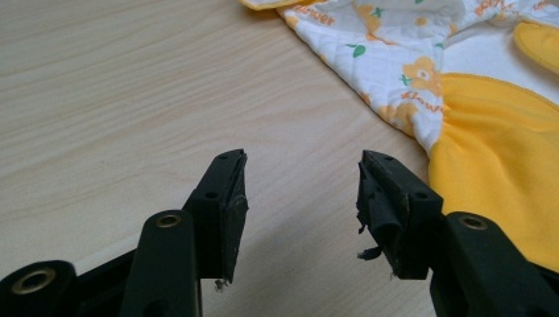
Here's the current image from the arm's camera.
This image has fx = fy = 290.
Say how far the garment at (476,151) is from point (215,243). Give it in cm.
They're about 13.9 cm apart.
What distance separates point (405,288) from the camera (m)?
0.113 m.
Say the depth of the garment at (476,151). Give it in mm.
It's about 143 mm away.
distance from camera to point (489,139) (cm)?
That's 14.6 cm.
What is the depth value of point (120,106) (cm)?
Around 16.1 cm.
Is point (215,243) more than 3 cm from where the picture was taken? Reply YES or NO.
YES.
